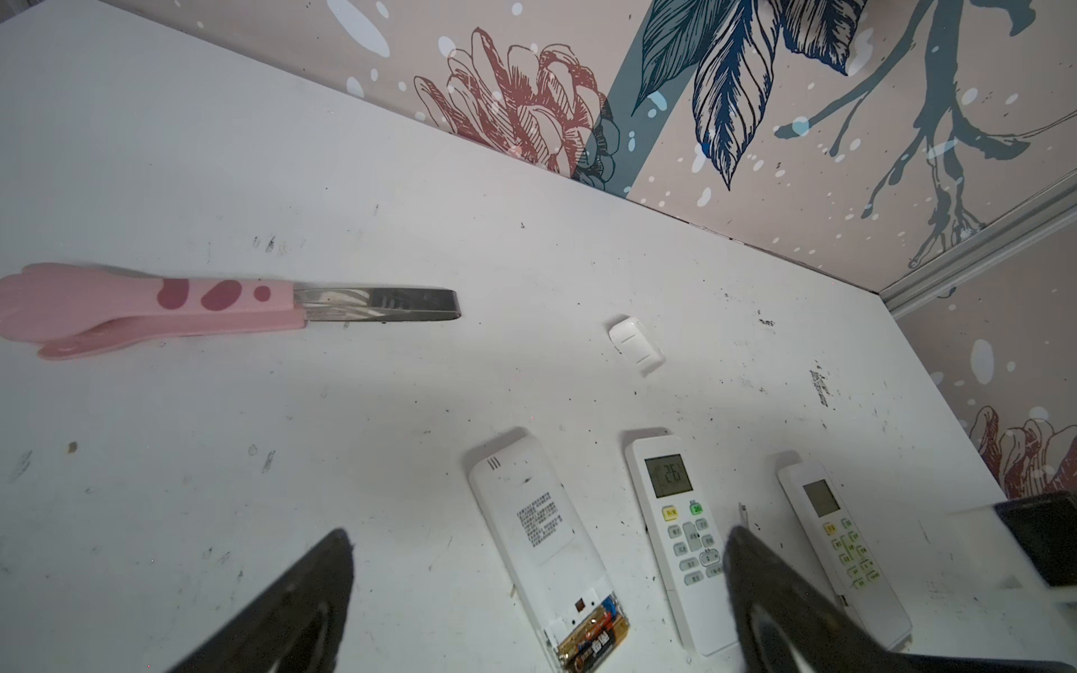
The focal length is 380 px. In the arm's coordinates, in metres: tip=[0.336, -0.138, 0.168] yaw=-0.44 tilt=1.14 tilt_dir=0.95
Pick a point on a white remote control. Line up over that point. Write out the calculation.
White remote control: at (675, 508)
Going straight down, the gripper lands at: (425, 595)
Offset right in the image ≈ 0.169 m
Offset up in the image ≈ 0.051 m
Image right, in the arm's axes = (cos(yaw), sin(yaw)) = (cos(-0.44), sin(-0.44)) = (0.905, -0.426)
Image up, in the arm's axes = (-sin(yaw), cos(yaw)) = (0.426, 0.905)
Move = offset right × image right + offset up × image up = 0.169 × (0.905, -0.426) + 0.051 × (0.426, 0.905) = (0.175, -0.026) m
Target = tip + move = (0.336, -0.138) + (0.175, -0.026) = (0.511, -0.164) m
Length of the move = √(0.175² + (-0.026)²) = 0.177 m
Lined up before the move (within 0.02 m)? 0.177 ≥ 0.02, so no
